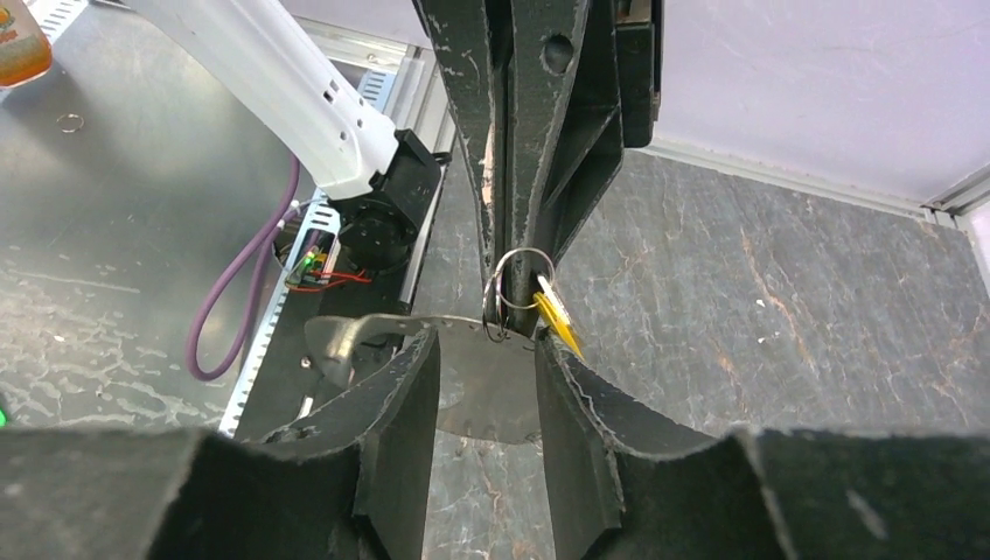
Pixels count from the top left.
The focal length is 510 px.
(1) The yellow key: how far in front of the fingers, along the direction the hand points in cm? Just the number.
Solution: 1
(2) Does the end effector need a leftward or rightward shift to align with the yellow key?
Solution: right
